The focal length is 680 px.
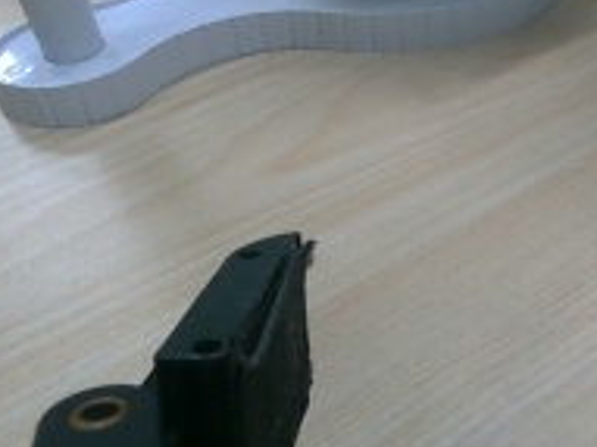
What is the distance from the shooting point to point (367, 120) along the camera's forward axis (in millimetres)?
223

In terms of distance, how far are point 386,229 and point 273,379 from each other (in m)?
0.106

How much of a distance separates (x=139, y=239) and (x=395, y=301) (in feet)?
0.242

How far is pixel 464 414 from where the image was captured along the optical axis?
0.462ft

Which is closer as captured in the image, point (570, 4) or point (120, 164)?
point (120, 164)

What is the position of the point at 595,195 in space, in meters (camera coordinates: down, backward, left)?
(-0.008, -0.183, -0.085)

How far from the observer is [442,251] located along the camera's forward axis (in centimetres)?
17.6

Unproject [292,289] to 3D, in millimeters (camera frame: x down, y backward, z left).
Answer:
(9, -95, 1)

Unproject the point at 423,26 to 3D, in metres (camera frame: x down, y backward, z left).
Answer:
(-0.071, -0.243, -0.045)

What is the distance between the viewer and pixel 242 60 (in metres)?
0.258

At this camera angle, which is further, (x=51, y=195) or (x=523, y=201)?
(x=51, y=195)

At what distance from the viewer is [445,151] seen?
205 millimetres

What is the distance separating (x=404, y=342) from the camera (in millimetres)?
157

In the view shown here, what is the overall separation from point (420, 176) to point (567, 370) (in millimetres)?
76

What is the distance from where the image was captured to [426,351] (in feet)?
0.506

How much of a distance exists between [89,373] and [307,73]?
130mm

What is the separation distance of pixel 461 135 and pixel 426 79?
3.5 centimetres

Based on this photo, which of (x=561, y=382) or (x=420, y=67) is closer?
(x=561, y=382)

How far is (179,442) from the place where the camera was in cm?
7.5

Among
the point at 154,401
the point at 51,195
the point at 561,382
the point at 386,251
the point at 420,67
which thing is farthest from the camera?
the point at 420,67

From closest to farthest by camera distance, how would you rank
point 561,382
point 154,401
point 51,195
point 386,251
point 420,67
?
point 154,401 → point 561,382 → point 386,251 → point 51,195 → point 420,67

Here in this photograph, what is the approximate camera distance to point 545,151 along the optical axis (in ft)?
0.656

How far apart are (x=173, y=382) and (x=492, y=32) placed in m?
0.215
